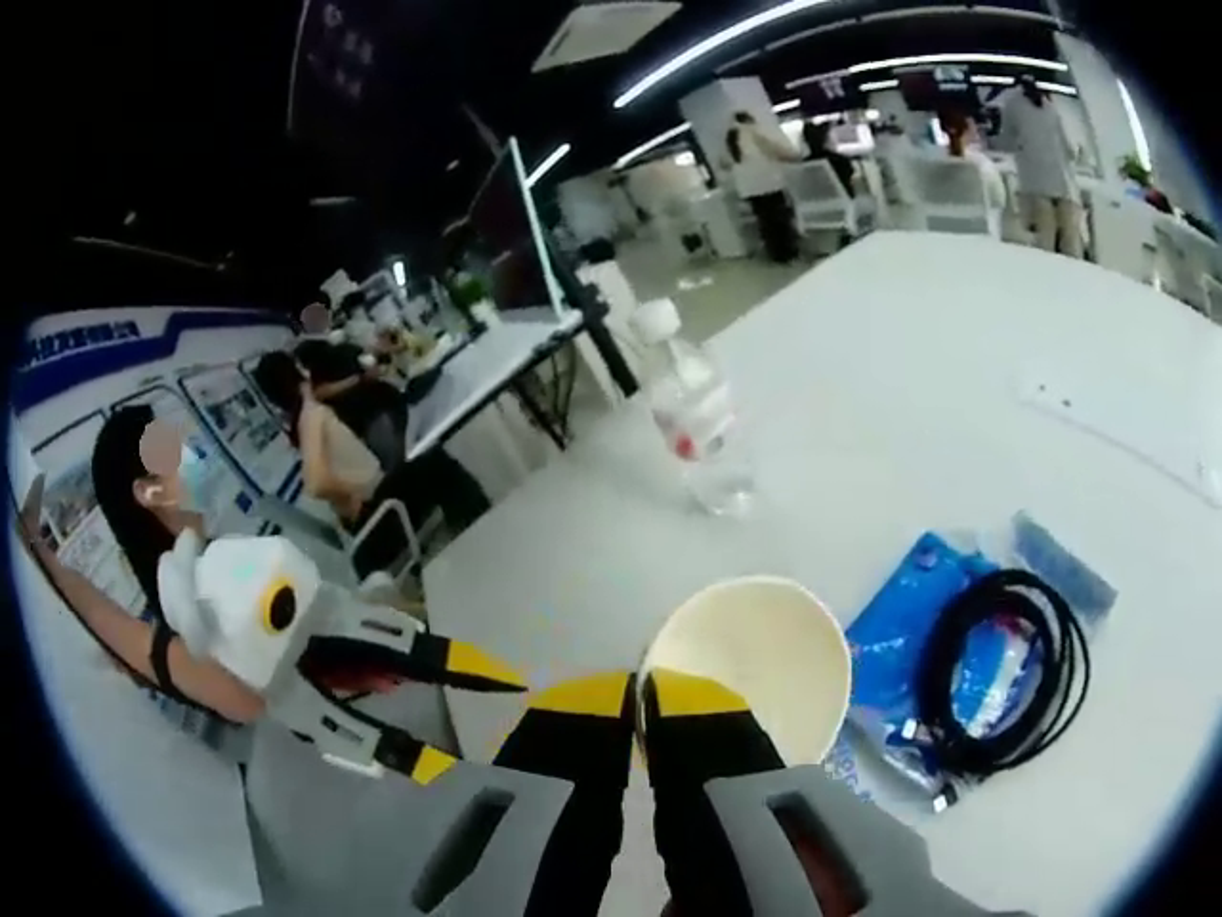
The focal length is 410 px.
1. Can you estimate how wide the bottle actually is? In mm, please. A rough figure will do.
55 mm
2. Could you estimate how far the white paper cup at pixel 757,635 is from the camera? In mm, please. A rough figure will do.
116 mm
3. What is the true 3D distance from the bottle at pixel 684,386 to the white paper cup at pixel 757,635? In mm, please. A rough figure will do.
178 mm
